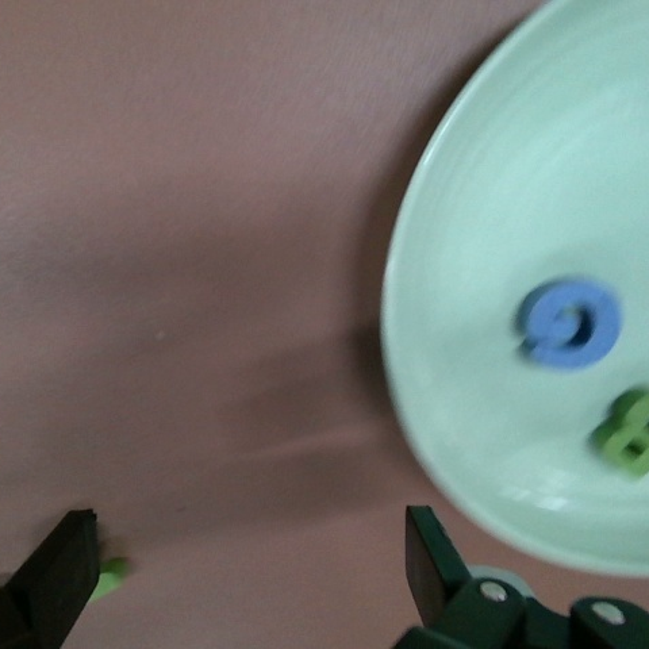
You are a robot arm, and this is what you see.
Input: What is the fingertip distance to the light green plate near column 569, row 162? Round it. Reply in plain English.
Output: About 6 in from the light green plate near column 569, row 162.
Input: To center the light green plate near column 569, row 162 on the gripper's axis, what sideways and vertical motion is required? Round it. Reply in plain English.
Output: In gripper coordinates, pointing the fingers straight at the light green plate near column 569, row 162 calls for a shift of 4 in to the right and 4 in up.
